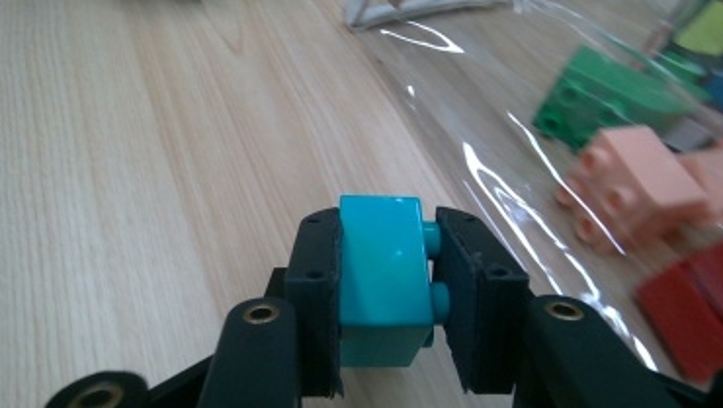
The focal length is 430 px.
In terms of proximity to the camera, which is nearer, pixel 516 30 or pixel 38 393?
pixel 38 393

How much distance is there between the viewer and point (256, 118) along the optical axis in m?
0.172

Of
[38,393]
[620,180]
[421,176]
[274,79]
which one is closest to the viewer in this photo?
[38,393]

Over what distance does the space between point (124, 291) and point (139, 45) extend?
4.77 inches

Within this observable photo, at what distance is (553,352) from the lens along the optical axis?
2.27 inches

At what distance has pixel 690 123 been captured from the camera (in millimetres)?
160

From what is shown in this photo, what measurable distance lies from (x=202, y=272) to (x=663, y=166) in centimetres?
14.9

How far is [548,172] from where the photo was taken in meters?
0.171

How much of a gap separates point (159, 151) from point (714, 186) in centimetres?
18.7

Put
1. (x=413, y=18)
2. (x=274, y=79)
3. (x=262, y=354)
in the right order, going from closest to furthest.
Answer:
(x=262, y=354) → (x=274, y=79) → (x=413, y=18)

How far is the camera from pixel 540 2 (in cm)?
24.2

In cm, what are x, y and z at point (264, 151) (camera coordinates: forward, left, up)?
(16.3, 3.7, 2.0)

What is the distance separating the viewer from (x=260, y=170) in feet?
0.516

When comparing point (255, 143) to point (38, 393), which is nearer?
point (38, 393)

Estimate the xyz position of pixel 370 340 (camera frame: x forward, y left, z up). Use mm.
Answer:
(82, -2, -27)

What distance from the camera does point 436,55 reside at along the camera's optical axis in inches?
8.15

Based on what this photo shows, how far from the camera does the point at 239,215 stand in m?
0.146

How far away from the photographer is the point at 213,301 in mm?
128

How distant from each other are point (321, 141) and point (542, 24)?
147mm

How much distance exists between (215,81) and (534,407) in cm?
17.0

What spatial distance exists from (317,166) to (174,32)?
105 millimetres

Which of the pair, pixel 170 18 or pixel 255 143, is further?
pixel 170 18

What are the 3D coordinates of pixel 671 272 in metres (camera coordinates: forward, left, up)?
(0.127, -0.092, -0.020)
